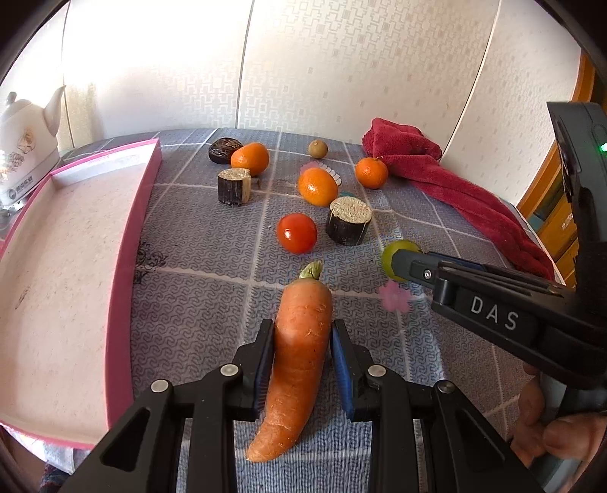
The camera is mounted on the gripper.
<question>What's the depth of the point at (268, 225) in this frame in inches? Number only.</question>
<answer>7</answer>
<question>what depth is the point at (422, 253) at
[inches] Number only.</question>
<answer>5</answer>
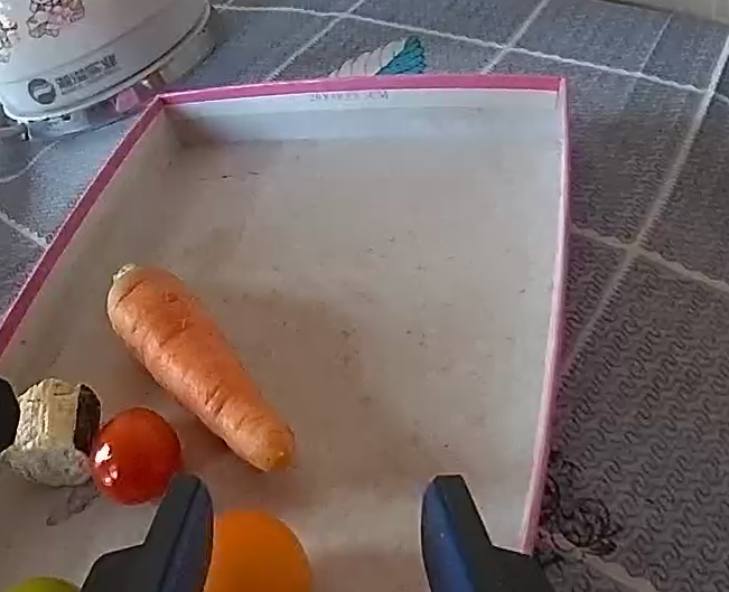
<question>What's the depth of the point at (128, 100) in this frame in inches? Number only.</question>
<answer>14</answer>
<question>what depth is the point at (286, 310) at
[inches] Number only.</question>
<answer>9</answer>
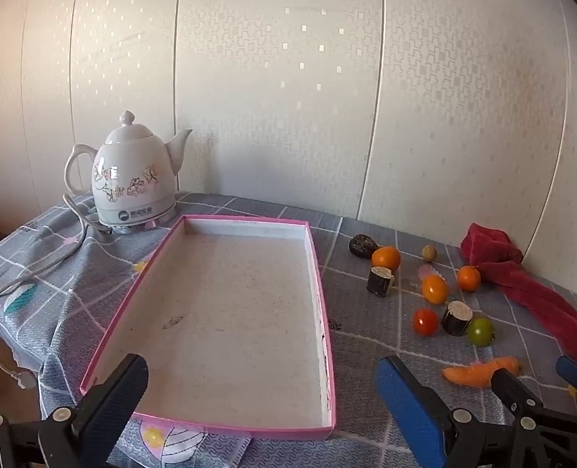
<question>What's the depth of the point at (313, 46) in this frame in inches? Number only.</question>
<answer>15</answer>
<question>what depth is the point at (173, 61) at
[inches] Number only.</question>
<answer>18</answer>
